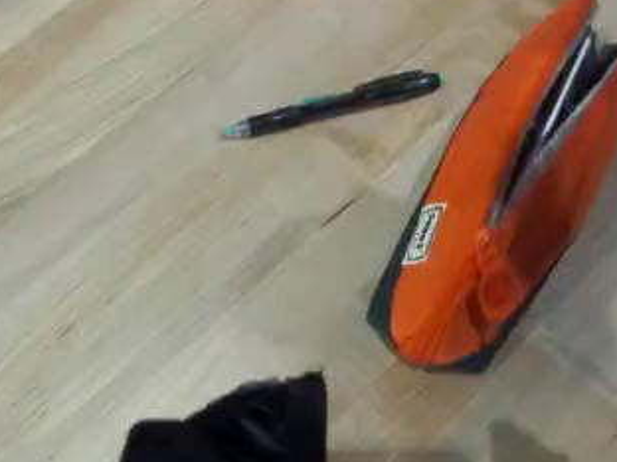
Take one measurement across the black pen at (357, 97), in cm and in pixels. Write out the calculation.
Actual size ≈ 14.2 cm
Opposite edges: (224, 130), (439, 77)
Size in the image = √((439 - 224)² + (130 - 77)²) = 221 px
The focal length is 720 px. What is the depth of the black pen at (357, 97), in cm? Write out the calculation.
Depth = focal length × actual size / size in the image = 720 × 14.2 / 221 = 46.3 cm
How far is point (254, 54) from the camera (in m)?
0.47
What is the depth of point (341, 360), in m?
0.42
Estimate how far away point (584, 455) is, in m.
0.41
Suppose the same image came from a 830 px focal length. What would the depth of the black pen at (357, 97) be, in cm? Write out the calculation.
Depth = focal length × actual size / size in the image = 830 × 14.2 / 221 = 53.3 cm
